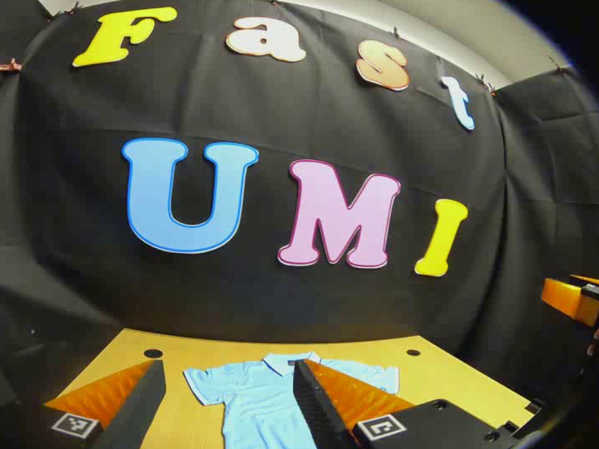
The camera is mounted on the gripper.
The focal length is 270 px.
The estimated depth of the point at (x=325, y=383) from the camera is 11.7 cm.
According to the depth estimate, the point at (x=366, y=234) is 76.8 cm from the camera.
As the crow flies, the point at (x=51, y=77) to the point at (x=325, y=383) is 104.0 cm.
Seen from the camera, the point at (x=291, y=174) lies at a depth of 69.2 cm.
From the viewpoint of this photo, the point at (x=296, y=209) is 70.3 cm away.
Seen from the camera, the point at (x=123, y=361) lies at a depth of 50.2 cm.
